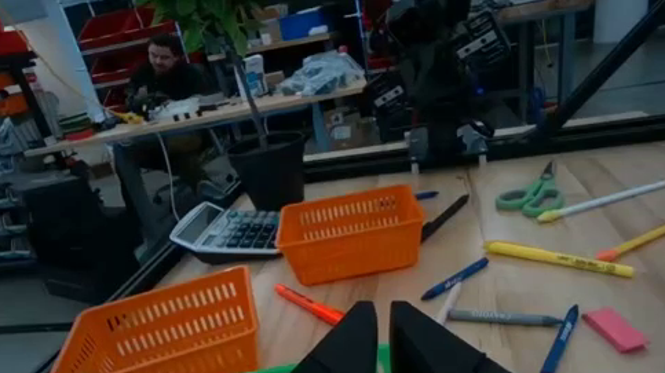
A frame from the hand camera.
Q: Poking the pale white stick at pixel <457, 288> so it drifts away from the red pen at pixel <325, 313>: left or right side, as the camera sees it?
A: Left
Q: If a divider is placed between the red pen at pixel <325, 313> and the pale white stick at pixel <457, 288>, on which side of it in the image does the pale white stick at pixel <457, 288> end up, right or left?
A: Right
